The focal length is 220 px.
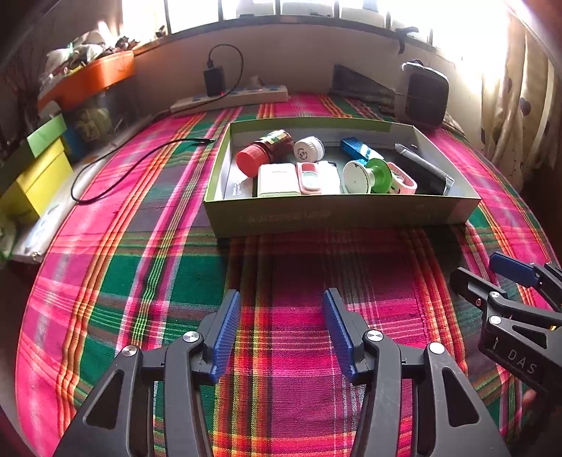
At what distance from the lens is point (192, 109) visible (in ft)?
1.22

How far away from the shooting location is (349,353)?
69mm

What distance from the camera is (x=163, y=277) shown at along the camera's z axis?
0.14 metres

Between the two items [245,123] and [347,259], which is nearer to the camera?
[347,259]

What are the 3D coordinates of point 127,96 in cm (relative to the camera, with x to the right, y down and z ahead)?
(-39.6, -36.7, 36.2)

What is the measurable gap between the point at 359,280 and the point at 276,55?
0.53 m

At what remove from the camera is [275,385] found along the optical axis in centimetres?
9.4

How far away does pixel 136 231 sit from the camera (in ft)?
0.54

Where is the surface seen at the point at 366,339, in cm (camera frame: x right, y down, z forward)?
(3.4, 3.9, 7.3)

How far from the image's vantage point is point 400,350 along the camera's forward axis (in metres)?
0.07

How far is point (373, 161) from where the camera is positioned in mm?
162

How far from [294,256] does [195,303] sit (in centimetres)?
7.2

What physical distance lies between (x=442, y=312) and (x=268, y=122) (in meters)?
0.25

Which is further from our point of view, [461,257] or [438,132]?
[438,132]

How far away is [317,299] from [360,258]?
1.73 inches

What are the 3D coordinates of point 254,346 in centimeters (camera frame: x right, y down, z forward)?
(-1.4, 5.9, 10.9)

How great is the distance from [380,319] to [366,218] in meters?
0.07

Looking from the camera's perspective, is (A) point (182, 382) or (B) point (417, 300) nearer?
(A) point (182, 382)

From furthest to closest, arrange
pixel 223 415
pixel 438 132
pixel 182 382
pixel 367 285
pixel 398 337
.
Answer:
1. pixel 438 132
2. pixel 367 285
3. pixel 398 337
4. pixel 223 415
5. pixel 182 382

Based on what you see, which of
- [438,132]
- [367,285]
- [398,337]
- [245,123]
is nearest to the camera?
[398,337]

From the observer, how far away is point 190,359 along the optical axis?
6.5 centimetres

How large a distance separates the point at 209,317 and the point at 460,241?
20.8 cm

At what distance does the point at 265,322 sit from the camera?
0.12 meters
